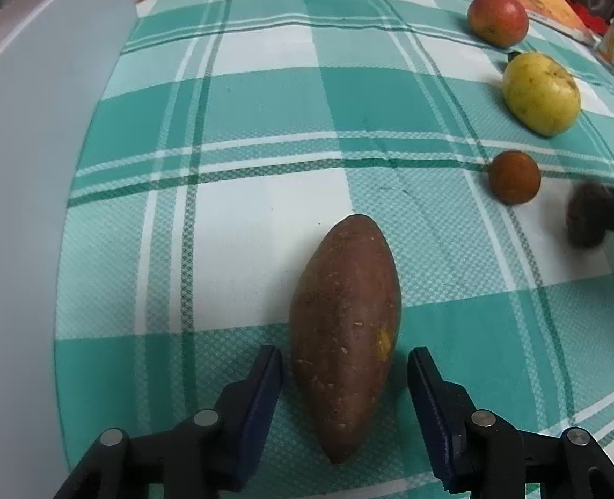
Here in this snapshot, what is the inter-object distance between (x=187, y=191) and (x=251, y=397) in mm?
112

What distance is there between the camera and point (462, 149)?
0.595 feet

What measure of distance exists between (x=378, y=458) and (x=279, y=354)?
0.185ft

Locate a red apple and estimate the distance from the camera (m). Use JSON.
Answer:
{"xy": [498, 19], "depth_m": 0.229}

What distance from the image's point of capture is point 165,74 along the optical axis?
0.694 feet

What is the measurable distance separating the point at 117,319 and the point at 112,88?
7.44 inches

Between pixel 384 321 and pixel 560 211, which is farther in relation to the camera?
pixel 560 211

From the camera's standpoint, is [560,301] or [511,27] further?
[511,27]

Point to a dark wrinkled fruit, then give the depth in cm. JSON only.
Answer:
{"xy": [581, 225], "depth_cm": 13.3}

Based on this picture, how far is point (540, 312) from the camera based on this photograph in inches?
5.28

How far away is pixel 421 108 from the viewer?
0.20 meters

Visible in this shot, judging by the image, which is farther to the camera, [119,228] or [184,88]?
[184,88]

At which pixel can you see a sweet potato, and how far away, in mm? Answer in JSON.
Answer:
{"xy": [344, 330], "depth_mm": 98}

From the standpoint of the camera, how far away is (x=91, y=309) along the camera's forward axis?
0.433 feet

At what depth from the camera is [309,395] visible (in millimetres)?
98

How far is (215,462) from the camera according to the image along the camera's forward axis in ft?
0.21

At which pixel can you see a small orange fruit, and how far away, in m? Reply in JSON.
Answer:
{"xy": [514, 178], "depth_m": 0.151}

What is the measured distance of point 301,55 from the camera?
22.1 cm

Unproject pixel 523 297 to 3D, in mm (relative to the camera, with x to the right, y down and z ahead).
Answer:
(106, 23, 138)

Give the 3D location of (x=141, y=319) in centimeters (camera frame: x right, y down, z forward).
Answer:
(-7.3, 2.9, 13.1)

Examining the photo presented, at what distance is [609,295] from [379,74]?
8.55 inches

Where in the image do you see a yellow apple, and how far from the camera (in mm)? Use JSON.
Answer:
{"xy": [541, 93], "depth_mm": 170}
